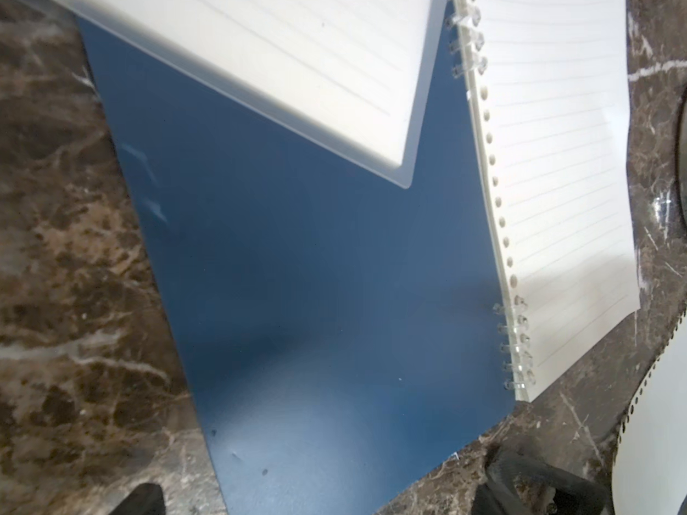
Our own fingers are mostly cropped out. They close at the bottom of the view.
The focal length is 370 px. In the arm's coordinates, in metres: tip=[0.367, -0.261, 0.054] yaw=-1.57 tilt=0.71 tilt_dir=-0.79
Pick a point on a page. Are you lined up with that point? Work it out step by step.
Page: pixel (552, 81)
Where the gripper would land if lowered straight down: (258, 449)
Offset right in the picture ≈ 0.177 m
Offset up in the picture ≈ 0.165 m
Picture right, in the arm's axes = (cos(yaw), sin(yaw)) = (cos(-1.57), sin(-1.57)) = (0.001, -1.000)
Picture up, in the arm's axes = (-sin(yaw), cos(yaw)) = (1.000, 0.001)
Move = offset right * picture right + offset up * picture up = 0.177 * (0.001, -1.000) + 0.165 * (1.000, 0.001) = (0.165, -0.177) m
Goal = tip + move = (0.367, -0.261) + (0.165, -0.177) = (0.532, -0.438) m
Length of the move = sqrt(0.165^2 + (-0.177)^2) = 0.242 m
Lined up (within 0.02 m)? 0.242 >= 0.02, so no
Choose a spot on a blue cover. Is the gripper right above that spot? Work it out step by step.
Blue cover: pixel (329, 278)
Where the gripper would land if lowered straight down: (258, 449)
Offset right in the picture ≈ 0.028 m
Offset up in the picture ≈ 0.056 m
Picture right, in the arm's axes = (cos(yaw), sin(yaw)) = (cos(-1.57), sin(-1.57)) = (0.001, -1.000)
Picture up, in the arm's axes = (-sin(yaw), cos(yaw)) = (1.000, 0.001)
Move = offset right * picture right + offset up * picture up = 0.028 * (0.001, -1.000) + 0.056 * (1.000, 0.001) = (0.056, -0.028) m
Goal = tip + move = (0.367, -0.261) + (0.056, -0.028) = (0.423, -0.289) m
Length of the move = sqrt(0.056^2 + (-0.028)^2) = 0.063 m
Lined up (within 0.02 m)? 0.063 >= 0.02, so no
